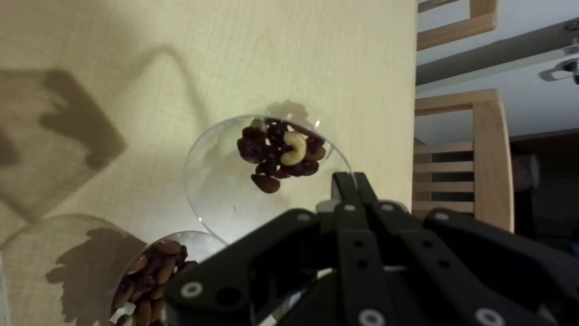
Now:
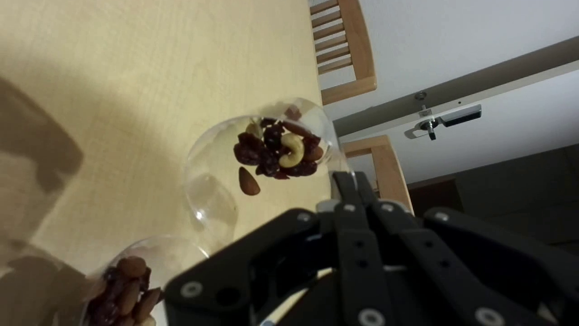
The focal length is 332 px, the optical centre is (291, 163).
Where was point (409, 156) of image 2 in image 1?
[540, 101]
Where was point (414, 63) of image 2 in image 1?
out of view
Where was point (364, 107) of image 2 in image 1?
[489, 41]
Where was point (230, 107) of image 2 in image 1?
[293, 77]
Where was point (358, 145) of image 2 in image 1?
[456, 99]
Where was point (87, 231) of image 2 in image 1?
[146, 207]
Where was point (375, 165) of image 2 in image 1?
[474, 124]
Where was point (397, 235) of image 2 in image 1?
on the gripper
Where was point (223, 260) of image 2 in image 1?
on the gripper
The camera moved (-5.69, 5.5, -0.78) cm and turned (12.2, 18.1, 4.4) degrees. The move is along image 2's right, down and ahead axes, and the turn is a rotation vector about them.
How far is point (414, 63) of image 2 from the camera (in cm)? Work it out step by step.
Match in image 1: out of view, so can't triangulate
Depth ≈ 150.5 cm
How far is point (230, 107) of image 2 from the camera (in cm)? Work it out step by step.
Match in image 1: (293, 77)
Lens distortion: small
Corrected for the turn = (293, 77) rotated by (-12.2, -18.1, -4.4) degrees = (182, 152)
Disparity in x = 182 - 230 = -48 px
Pixels from centre = 182 - 291 = -109 px
Depth = (focal length × move right - pixels from centre × move ahead) / disparity = (332 × (-5.69) - (-109) × (-0.78)) / (-48) = (-1889.08 - 85.02) / (-48) = -1974.1 / (-48) = 41.1 cm
